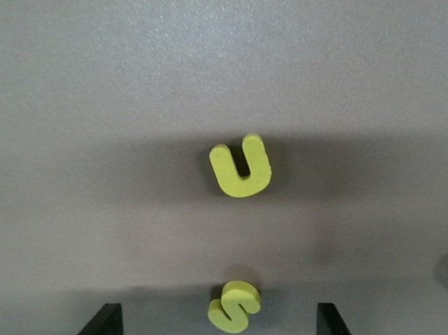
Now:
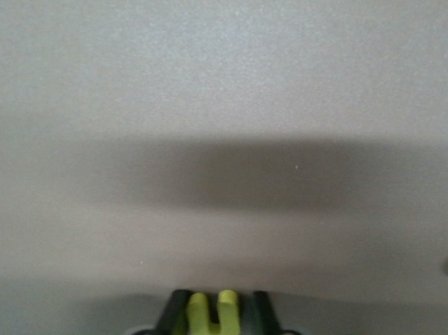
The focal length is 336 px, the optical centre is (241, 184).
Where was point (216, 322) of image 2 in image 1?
[246, 171]
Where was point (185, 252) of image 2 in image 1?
[205, 94]
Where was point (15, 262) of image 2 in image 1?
[25, 132]
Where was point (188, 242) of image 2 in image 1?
[207, 81]
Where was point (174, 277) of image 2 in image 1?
[196, 126]
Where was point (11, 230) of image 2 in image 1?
[17, 94]
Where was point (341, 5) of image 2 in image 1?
out of view
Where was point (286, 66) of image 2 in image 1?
out of view
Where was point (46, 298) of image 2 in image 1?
[63, 170]
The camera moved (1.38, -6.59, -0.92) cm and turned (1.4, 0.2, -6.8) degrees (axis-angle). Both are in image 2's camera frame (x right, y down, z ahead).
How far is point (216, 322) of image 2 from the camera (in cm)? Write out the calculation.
In image 1: (246, 171)
Lens distortion: small
With the camera's turn undone = (246, 171) rotated by (-1.4, -0.2, 6.8) degrees = (246, 180)
Parallax in y = 180 - 322 = -142 px
Pixels from centre = 180 - 184 = -4 px
Depth = (focal length * move down - pixels from centre * move ahead) / parallax = (336 * (-6.59) - (-4) * (-0.92)) / (-142) = (-2214.24 - 3.68) / (-142) = -2217.92 / (-142) = 15.6 cm
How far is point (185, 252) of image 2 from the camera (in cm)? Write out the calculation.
In image 1: (205, 94)
Lens distortion: small
With the camera's turn undone = (205, 94) rotated by (-1.4, -0.2, 6.8) degrees = (214, 99)
Parallax in y = 99 - 252 = -153 px
Pixels from centre = 99 - 184 = -85 px
Depth = (focal length * move down - pixels from centre * move ahead) / parallax = (336 * (-6.59) - (-85) * (-0.92)) / (-153) = (-2214.24 - 78.2) / (-153) = -2292.44 / (-153) = 15.0 cm
